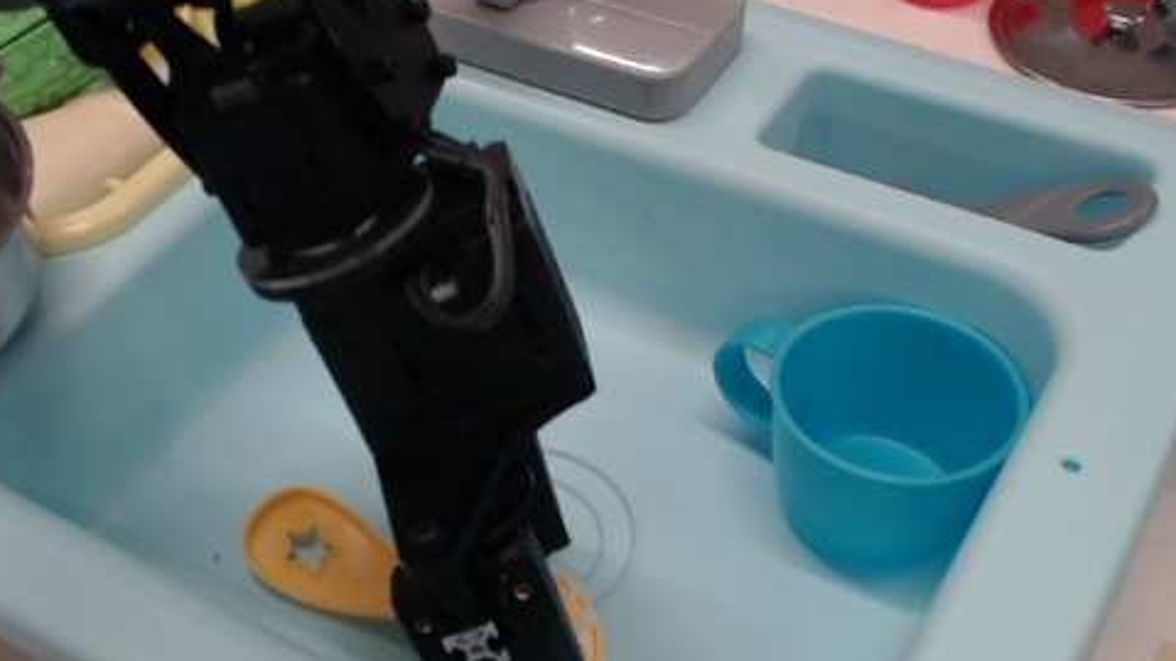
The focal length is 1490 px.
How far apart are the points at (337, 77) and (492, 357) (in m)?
0.060
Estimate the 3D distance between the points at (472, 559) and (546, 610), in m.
0.019
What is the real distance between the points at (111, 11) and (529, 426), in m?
0.107
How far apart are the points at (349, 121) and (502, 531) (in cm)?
8.2
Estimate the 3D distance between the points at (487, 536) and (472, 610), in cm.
1.7
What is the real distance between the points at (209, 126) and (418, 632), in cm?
10.2
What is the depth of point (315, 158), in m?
0.263
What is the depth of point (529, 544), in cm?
28.2
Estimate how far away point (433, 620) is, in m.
0.283
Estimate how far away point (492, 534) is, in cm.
28.4
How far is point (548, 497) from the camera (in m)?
0.352
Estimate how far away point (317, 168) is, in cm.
26.4
